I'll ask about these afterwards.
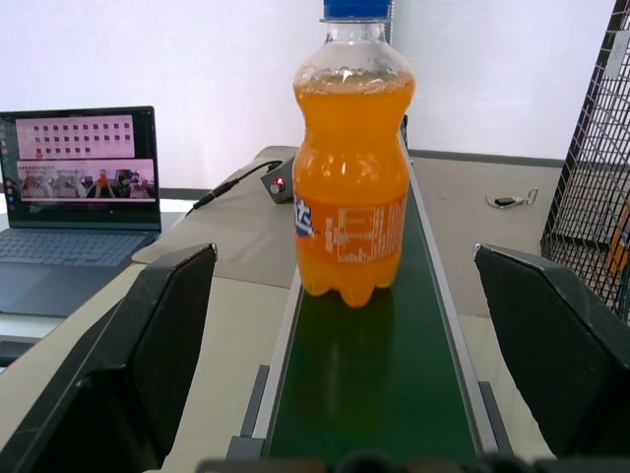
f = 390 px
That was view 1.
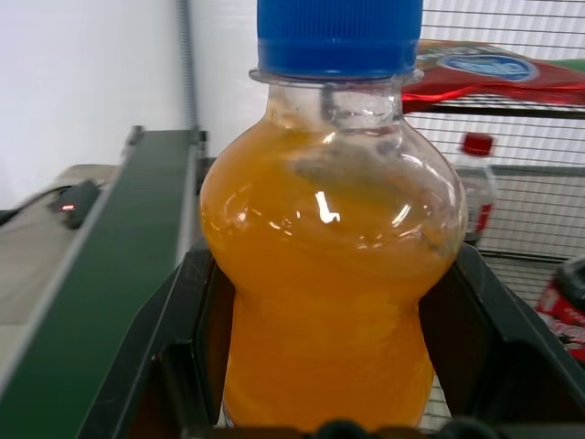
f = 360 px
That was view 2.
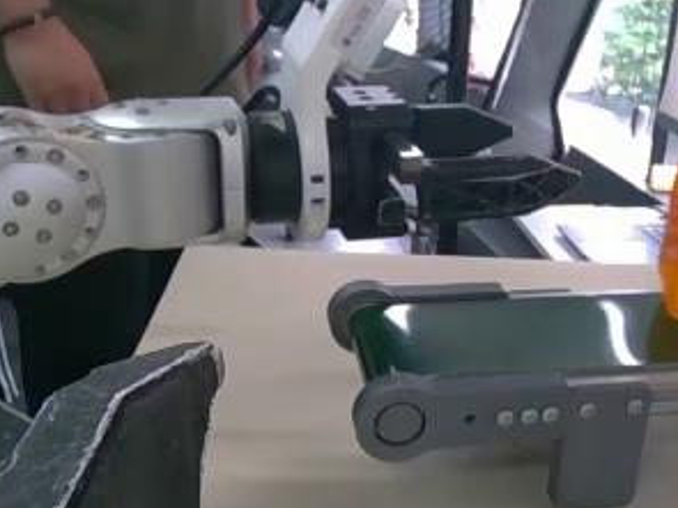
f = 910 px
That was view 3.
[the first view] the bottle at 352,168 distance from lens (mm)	188
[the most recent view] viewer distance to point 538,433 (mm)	396
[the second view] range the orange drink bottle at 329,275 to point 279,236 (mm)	12
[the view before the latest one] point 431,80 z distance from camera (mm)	215
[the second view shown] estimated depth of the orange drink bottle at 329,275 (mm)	67
